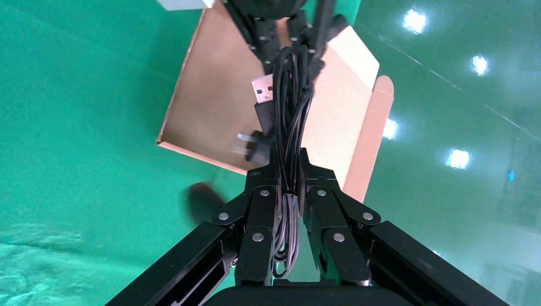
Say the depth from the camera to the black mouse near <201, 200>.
417 mm
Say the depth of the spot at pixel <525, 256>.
911 mm
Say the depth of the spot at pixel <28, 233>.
326 mm
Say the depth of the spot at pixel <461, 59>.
687 mm
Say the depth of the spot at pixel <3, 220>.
316 mm
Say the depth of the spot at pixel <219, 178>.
428 mm
